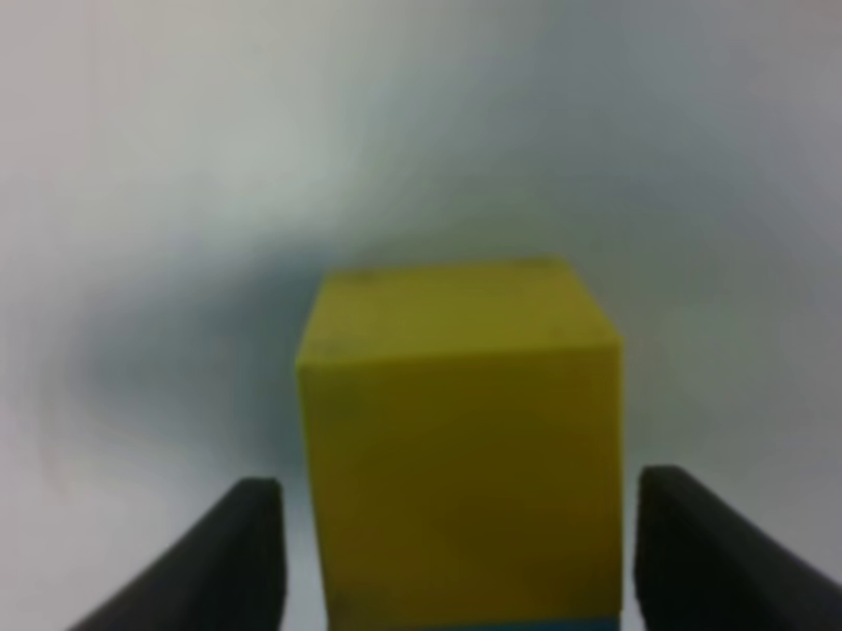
(1) What do the fingertips have to move, sideways, up/down and forward/back, to reach the yellow block located at 459,421? [inches] Reply in plain English.
Solution: 0 inches to the right, 1 inch up and 0 inches back.
